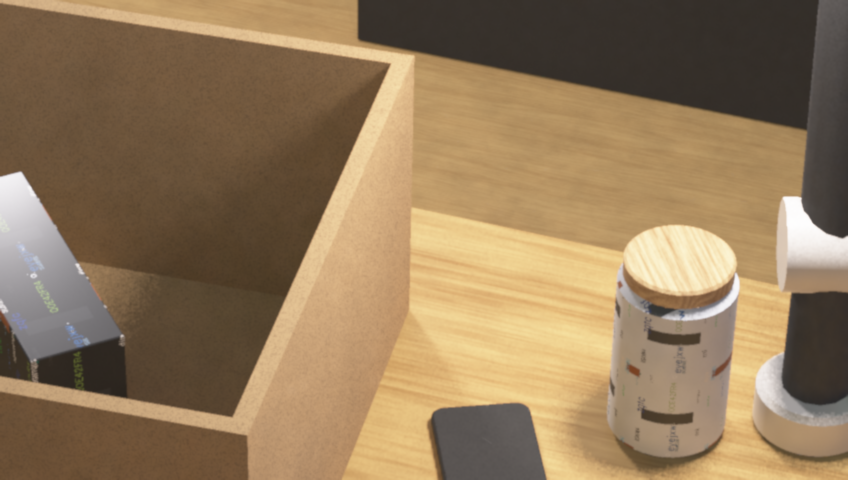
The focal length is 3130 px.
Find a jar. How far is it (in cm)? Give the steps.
Position in the image: (672, 341)
Opposite edges: (660, 456), (683, 226)
Span in pixels = √((683 - 660)² + (456 - 226)²) = 231 px
True span ≈ 15.8 cm
Depth = focal length · true span / span in pixels = 3130 · 15.8 / 231 = 214.1 cm
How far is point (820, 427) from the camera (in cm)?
210.7
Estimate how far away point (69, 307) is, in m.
1.98
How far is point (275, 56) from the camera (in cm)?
212.4
